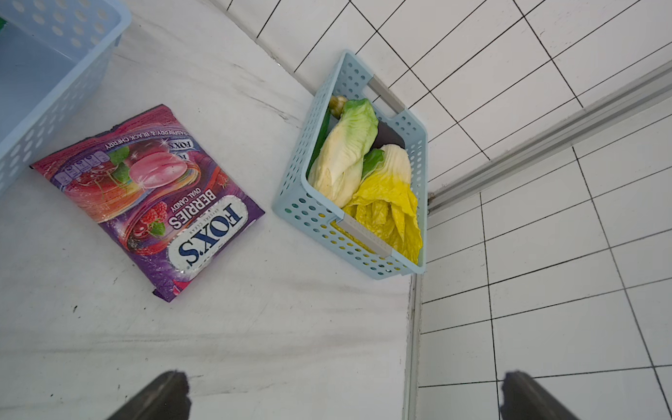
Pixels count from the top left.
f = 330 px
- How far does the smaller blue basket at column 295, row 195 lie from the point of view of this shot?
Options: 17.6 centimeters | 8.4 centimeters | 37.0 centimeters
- 37.0 centimeters
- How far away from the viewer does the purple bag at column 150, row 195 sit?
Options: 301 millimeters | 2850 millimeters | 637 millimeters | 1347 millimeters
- 301 millimeters
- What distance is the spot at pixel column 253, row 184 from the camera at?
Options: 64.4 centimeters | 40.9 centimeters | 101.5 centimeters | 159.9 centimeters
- 40.9 centimeters
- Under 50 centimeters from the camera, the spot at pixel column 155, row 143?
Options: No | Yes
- Yes
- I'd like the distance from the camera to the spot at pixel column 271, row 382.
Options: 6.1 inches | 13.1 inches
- 13.1 inches
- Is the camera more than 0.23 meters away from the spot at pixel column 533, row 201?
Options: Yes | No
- Yes
